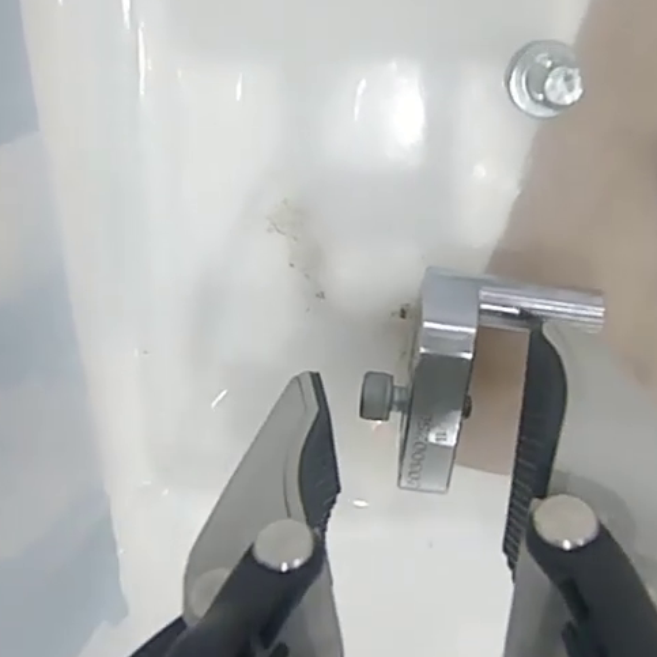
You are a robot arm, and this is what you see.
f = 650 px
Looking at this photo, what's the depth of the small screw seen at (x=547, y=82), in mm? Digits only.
118
